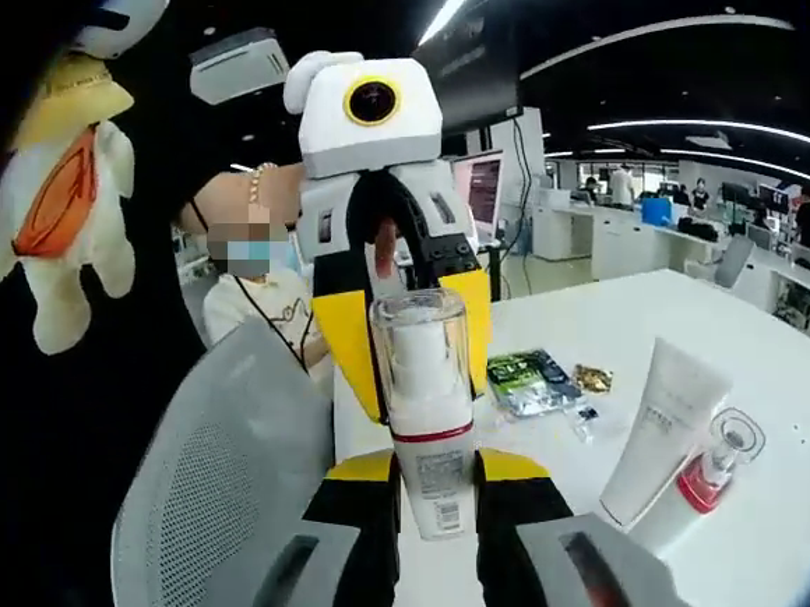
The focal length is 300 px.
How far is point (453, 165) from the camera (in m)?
0.89
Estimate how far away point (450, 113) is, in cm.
62.5
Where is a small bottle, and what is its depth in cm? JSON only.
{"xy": [419, 327], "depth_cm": 7.6}
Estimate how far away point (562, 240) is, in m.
3.52
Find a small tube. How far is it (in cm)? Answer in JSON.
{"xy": [683, 396], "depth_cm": 12.4}
